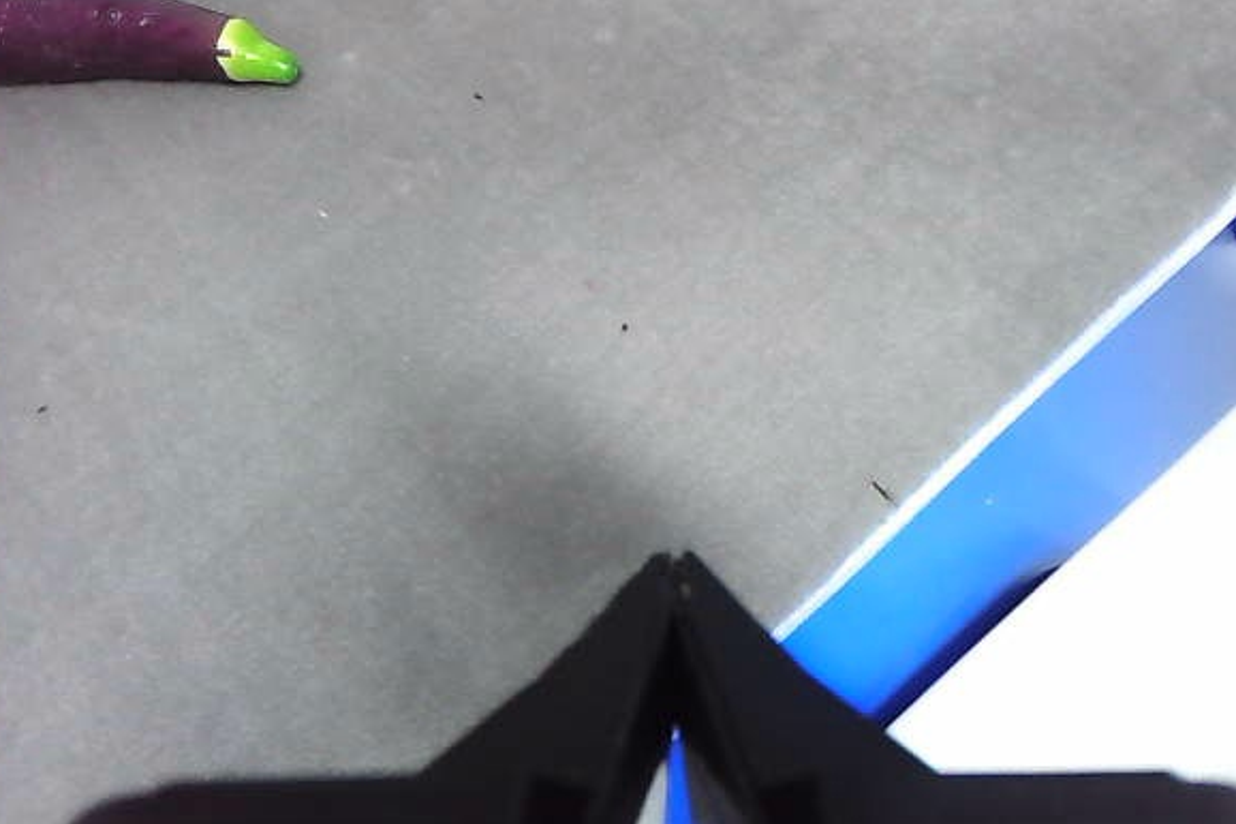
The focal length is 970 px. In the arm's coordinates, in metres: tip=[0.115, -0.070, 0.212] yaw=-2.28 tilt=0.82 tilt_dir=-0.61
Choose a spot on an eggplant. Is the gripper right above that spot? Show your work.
Eggplant: pixel (41, 33)
Where the gripper would land: (743, 768)
Offset right in the picture ≈ -0.290 m
Offset up in the picture ≈ 0.293 m
Picture right, in the arm's axes = (cos(yaw), sin(yaw)) = (cos(-2.28), sin(-2.28)) = (-0.651, -0.759)
Picture up, in the arm's axes = (-sin(yaw), cos(yaw)) = (0.759, -0.651)
Move = offset right * picture right + offset up * picture up = -0.290 * (-0.651, -0.759) + 0.293 * (0.759, -0.651) = (0.411, 0.029) m
Target = tip + move = (0.115, -0.070) + (0.411, 0.029) = (0.526, -0.041) m
Length of the move = sqrt(0.411^2 + 0.029^2) = 0.412 m
Lined up (within 0.02 m)? 0.412 >= 0.02, so no
